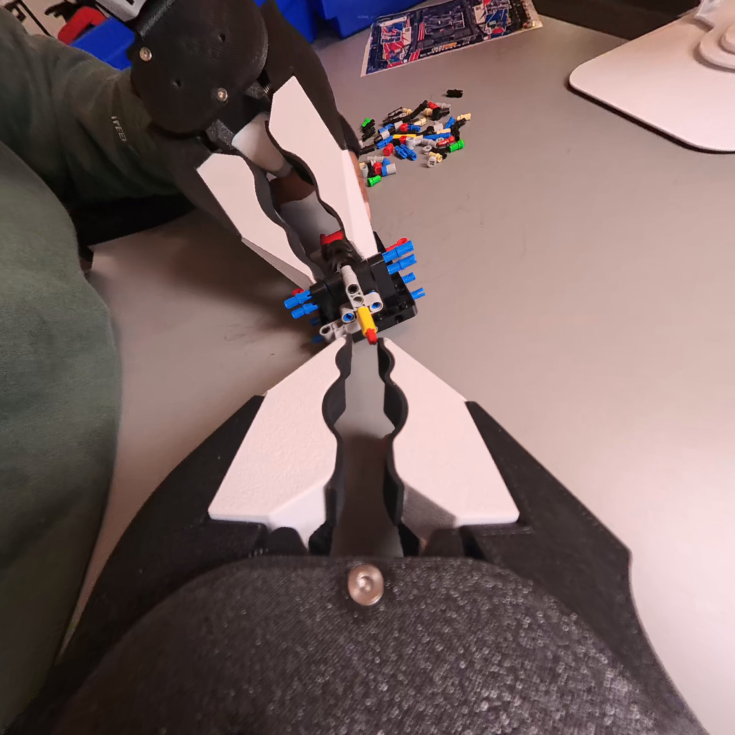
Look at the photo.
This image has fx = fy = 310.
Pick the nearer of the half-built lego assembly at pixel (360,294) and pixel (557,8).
The half-built lego assembly at pixel (360,294) sits closer.

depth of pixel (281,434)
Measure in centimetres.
The camera is 8.2 cm from pixel (281,434).

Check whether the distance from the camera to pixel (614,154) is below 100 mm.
no

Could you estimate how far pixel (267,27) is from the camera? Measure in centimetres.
Approximately 14.6 cm.

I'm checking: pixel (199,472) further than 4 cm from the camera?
yes

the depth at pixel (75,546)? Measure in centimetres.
16.9 cm or so.

